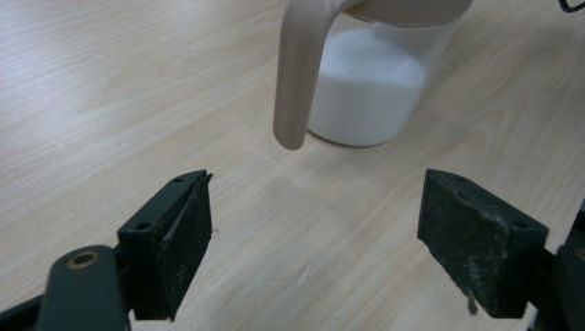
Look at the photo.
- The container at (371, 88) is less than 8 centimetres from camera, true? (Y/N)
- N
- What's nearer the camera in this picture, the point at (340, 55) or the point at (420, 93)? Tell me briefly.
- The point at (340, 55), by the look of it.
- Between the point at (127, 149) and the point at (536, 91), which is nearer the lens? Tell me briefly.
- The point at (127, 149), I think.
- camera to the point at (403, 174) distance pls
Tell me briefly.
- Close to 16.8 centimetres.
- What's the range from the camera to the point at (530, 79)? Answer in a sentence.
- It's about 23.6 centimetres away.
